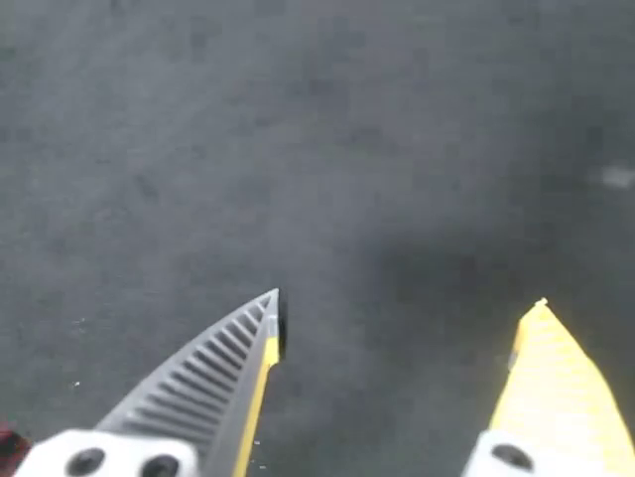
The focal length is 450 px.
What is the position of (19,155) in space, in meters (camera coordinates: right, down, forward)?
(-0.113, -0.030, 0.177)

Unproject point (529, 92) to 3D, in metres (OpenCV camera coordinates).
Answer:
(0.080, -0.051, 0.164)

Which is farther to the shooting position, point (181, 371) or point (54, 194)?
point (54, 194)

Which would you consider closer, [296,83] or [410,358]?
[296,83]

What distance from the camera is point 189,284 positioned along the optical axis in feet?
0.64

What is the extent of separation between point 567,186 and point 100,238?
0.615 feet

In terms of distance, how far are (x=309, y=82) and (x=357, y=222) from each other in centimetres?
5.7

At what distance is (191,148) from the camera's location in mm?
175

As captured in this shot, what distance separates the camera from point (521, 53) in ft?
0.52

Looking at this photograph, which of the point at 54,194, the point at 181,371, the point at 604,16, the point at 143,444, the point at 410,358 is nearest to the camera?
the point at 143,444

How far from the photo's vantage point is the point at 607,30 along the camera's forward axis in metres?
0.16

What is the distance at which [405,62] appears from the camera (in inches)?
6.37

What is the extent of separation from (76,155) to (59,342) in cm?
8.8

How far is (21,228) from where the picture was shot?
0.615ft

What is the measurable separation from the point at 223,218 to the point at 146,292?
49 millimetres

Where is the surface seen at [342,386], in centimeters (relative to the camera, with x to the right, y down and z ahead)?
(1.6, 7.0, 20.8)

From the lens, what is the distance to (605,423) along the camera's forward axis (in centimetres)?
8.3

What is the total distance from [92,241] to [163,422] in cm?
12.8

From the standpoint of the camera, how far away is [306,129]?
0.561 feet

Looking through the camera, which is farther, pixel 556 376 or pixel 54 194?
pixel 54 194

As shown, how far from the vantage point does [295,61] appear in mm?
163

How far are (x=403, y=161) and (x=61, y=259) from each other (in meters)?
0.15

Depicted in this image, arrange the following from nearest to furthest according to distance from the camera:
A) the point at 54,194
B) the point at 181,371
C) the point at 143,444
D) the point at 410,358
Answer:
the point at 143,444, the point at 181,371, the point at 54,194, the point at 410,358
